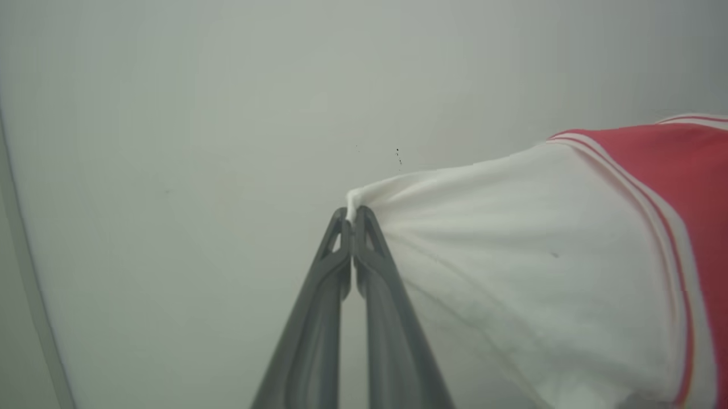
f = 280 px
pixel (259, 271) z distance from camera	22.5 inches
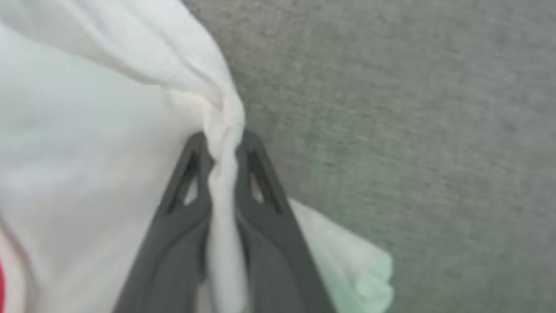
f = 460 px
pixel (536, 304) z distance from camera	5.1 inches
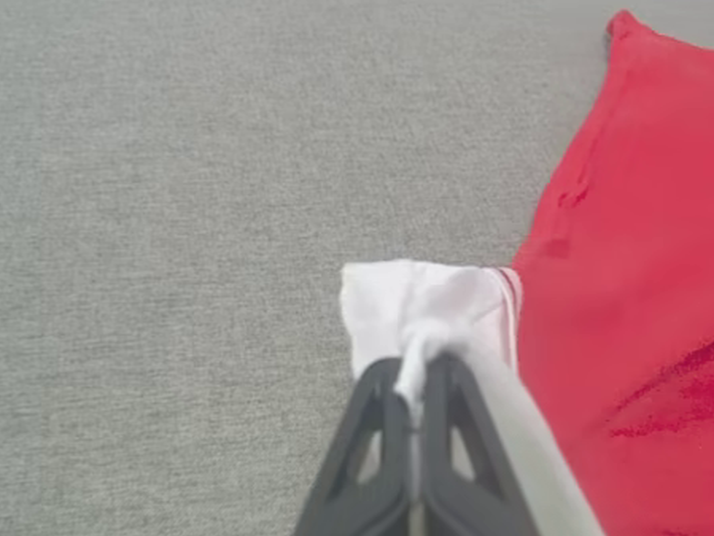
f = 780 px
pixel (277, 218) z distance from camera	12.1 inches
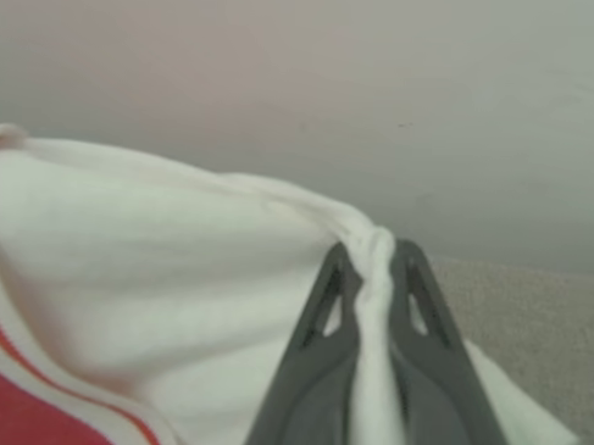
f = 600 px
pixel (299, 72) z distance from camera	15.5 inches
